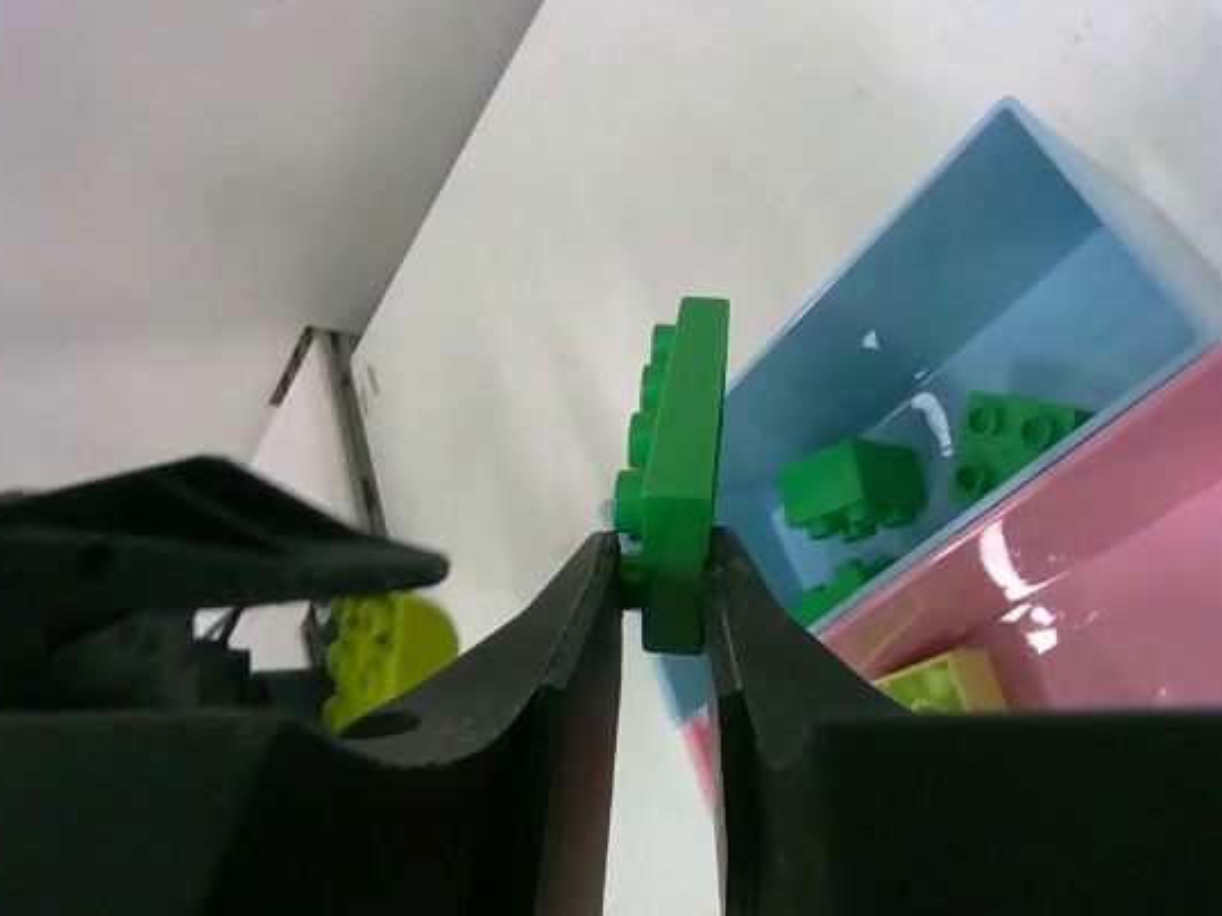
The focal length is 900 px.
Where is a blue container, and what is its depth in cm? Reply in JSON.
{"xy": [1023, 277], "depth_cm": 25.2}
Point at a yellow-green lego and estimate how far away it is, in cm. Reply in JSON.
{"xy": [393, 640], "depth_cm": 23.5}
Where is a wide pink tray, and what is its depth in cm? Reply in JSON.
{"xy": [1200, 561], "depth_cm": 21.7}
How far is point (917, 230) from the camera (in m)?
0.22
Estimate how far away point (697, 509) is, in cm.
12.6
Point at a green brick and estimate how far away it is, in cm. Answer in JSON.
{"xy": [853, 488], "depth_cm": 26.0}
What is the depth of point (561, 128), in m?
0.48
